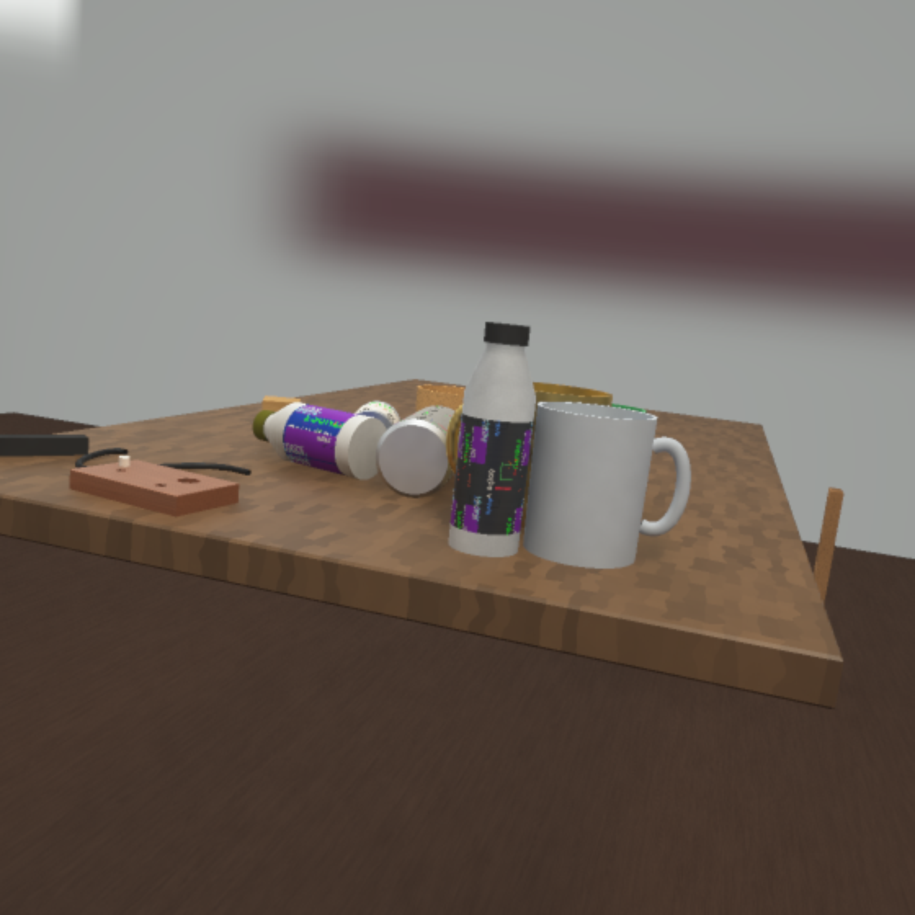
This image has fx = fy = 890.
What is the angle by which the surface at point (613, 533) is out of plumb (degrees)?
1 degree.
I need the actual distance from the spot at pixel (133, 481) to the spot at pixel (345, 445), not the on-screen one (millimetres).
192 mm.
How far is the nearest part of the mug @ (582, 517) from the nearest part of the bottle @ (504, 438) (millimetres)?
4 mm.
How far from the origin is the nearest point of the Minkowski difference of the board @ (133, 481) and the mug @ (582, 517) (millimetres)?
214 mm.
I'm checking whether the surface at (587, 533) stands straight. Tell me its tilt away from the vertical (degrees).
1 degree.
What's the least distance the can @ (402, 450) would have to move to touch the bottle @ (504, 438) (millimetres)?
101 mm.
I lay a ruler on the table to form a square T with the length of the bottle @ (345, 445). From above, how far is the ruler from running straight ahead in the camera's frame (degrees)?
34 degrees.
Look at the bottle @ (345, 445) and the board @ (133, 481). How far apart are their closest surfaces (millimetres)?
128 mm.
